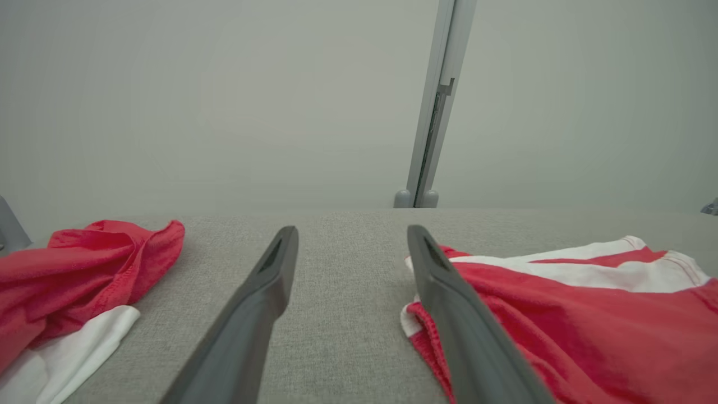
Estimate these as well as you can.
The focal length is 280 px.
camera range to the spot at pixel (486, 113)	0.623m
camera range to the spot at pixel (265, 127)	0.581m
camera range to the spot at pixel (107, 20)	0.448m
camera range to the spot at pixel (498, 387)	0.054m
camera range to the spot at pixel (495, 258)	0.253m
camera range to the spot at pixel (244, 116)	0.565m
